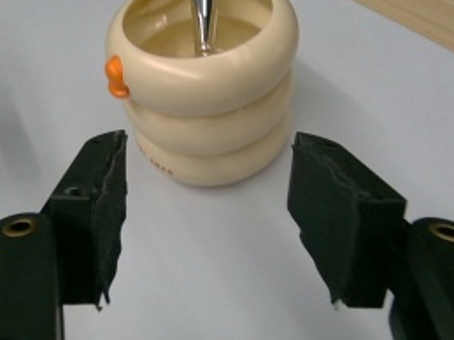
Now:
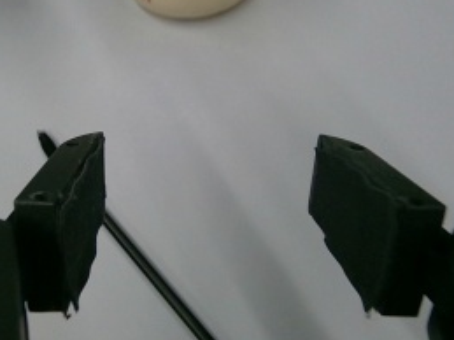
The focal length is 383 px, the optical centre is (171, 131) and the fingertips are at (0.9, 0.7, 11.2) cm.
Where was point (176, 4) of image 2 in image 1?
[200, 174]
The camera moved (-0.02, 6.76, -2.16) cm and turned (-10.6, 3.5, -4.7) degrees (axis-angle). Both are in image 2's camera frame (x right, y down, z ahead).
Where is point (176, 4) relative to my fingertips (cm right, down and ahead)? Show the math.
Match in image 1: (200, 174)
Lens distortion: small
With the camera's turn undone = (200, 174) rotated by (10.6, -3.5, 4.7) degrees = (176, 104)
Disparity in y = 104 - 4 = 100 px
Pixels from centre = 104 - 131 = -27 px
Depth = (focal length * move down - pixels from centre * move ahead) / disparity = (383 * 6.76 - (-27) * (-2.16)) / 100 = (2589.08 - 58.32) / 100 = 2530.76 / 100 = 25.3 cm
Right of the camera = (x - centre x) * depth / focal length = (176 - 171) * 25.3 / 383 = 0.3 cm
Down from the camera = (y - centre y) * depth / focal length = (4 - 131) * 25.3 / 383 = -8.4 cm
From the fingertips = (right, down, depth) - fingertips = (0.3, -8.4, 25.3) - (0.9, 0.7, 11.2) = (-0.6, -9.1, 14.1) cm
Would the fingertips close on that exact spot? no
